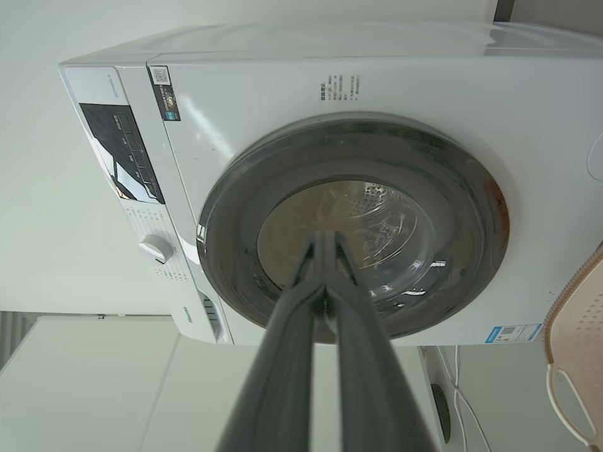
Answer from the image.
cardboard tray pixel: Not found
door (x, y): (461, 206)
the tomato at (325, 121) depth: Can't see any tomato
